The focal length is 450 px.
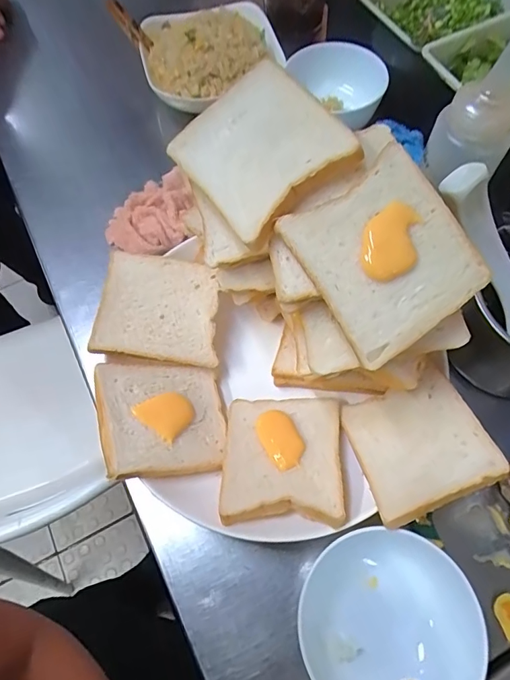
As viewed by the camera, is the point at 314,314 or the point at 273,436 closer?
the point at 314,314

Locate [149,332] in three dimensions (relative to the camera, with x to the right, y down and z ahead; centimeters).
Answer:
(-8.1, -0.5, 34.5)

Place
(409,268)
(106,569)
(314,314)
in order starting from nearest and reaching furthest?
1. (409,268)
2. (314,314)
3. (106,569)

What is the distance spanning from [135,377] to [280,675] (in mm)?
223

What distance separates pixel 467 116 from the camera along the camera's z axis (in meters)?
0.286

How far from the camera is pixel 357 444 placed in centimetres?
32.2

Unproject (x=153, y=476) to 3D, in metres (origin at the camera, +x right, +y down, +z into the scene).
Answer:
(-0.069, 0.093, 0.306)

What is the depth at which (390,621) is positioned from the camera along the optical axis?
29.8cm

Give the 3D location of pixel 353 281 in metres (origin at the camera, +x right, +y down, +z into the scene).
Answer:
(0.054, -0.032, 0.248)

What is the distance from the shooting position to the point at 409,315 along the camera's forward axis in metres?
0.249

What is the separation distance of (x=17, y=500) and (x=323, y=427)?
592 mm

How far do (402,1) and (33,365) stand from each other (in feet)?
2.583

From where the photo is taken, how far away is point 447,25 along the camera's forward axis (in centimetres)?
46.4

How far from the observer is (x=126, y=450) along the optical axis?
0.992 ft

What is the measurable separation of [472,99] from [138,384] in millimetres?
292

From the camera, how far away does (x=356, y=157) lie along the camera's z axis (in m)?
0.248

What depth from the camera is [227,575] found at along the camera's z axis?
324 mm

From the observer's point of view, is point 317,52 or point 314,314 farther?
point 317,52

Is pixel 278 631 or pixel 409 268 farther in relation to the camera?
pixel 278 631

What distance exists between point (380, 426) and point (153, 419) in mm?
163

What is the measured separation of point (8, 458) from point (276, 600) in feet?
2.397

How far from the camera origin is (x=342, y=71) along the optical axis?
1.604ft

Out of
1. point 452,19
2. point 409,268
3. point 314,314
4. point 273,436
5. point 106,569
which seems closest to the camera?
point 409,268
